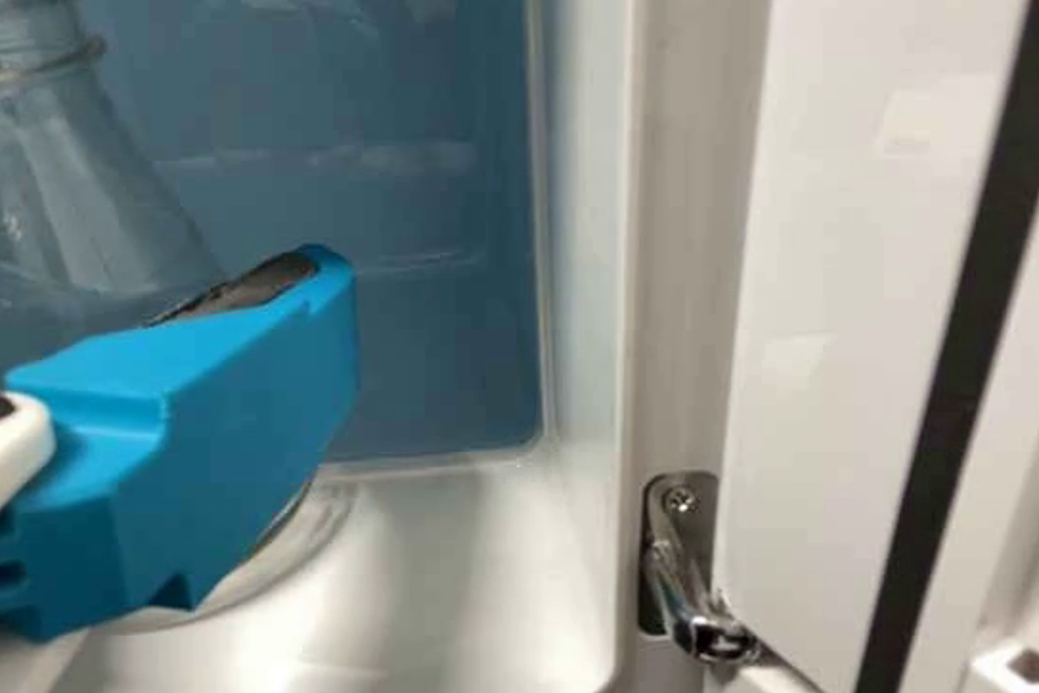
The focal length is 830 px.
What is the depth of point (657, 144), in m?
0.10
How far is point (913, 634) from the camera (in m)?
0.09
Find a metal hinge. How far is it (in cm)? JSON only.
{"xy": [680, 500], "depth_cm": 12.9}
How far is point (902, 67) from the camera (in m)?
0.08
